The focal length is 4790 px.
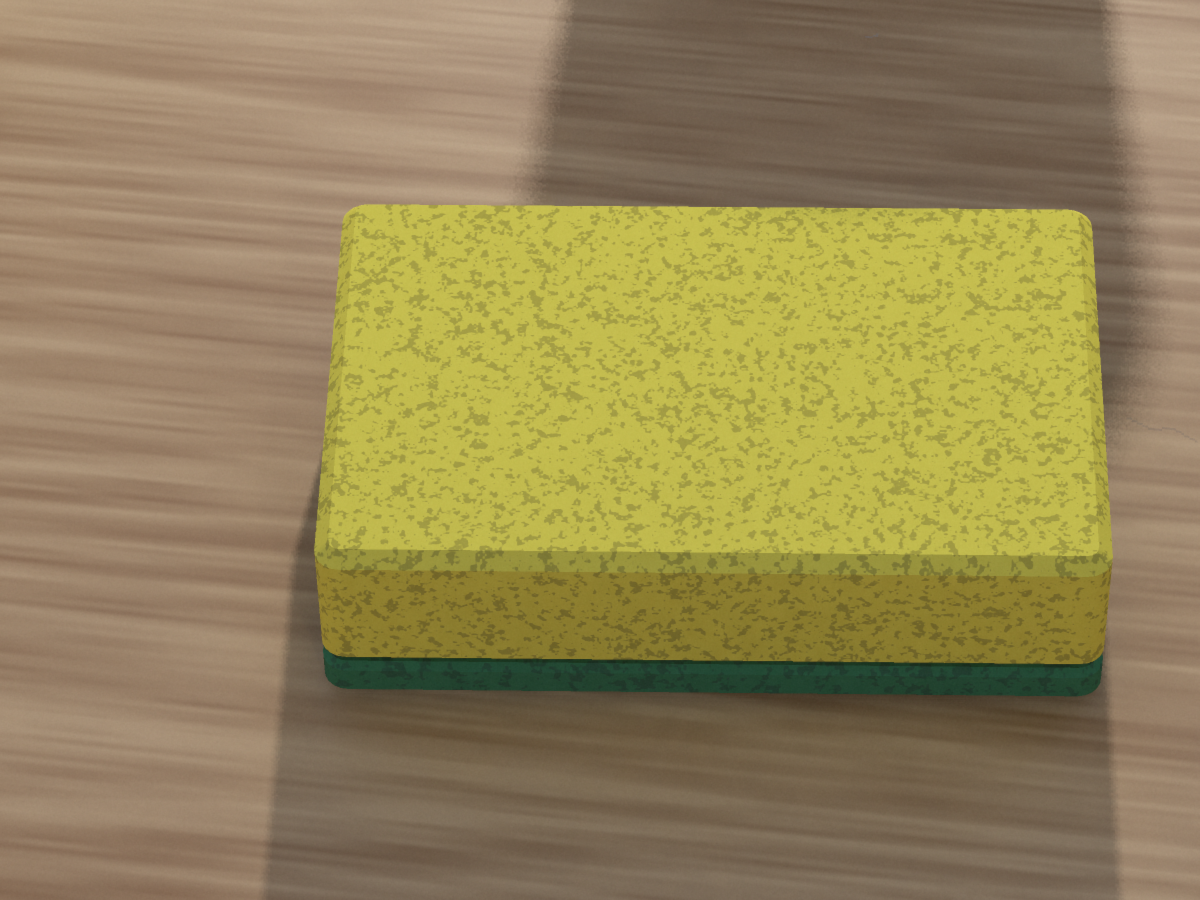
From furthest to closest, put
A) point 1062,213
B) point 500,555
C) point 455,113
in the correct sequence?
point 455,113 > point 1062,213 > point 500,555

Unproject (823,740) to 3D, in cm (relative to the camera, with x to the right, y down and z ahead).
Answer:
(3.1, 4.0, 66.5)

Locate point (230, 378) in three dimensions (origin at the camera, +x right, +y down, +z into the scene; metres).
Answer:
(-0.055, -0.011, 0.713)

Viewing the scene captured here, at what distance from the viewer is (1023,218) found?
69.3cm

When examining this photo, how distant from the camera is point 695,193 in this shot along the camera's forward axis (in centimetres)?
73.8

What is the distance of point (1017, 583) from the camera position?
651 millimetres

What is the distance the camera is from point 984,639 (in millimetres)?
660

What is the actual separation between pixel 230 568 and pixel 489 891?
2.74 inches

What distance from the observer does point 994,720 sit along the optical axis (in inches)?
26.26

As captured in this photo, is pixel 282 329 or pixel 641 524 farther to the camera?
pixel 282 329

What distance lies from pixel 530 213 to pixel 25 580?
0.090 metres

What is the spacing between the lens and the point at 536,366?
0.675 metres

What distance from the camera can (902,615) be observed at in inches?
25.85

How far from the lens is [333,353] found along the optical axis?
0.679m

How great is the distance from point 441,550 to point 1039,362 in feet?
0.295

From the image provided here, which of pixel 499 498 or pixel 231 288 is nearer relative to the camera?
pixel 499 498

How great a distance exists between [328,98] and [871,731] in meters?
0.152
